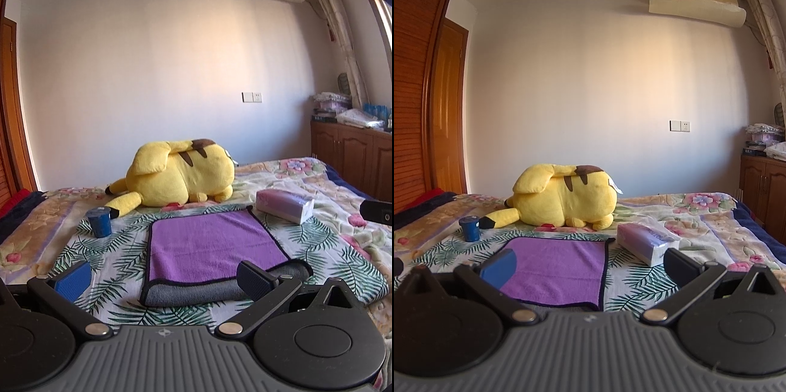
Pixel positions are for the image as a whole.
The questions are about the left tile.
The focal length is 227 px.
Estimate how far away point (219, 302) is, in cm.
32.6
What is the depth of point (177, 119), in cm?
164.0
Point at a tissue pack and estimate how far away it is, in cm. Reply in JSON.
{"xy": [283, 206], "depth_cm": 53.9}
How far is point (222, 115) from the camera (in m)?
1.621
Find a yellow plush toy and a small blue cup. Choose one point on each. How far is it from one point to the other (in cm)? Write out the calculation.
Yellow plush toy: pixel (181, 179), depth ≈ 75.2 cm
Small blue cup: pixel (100, 223), depth ≈ 55.7 cm
Offset in the image plane ≈ 25.8 cm
Depth offset = 75.2 − 55.7 = 19.5 cm
Total distance = √(offset in the image plane² + depth offset²) = √(25.8² + 19.5²) = 32.3 cm
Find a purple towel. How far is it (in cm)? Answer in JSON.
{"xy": [209, 246], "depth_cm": 47.5}
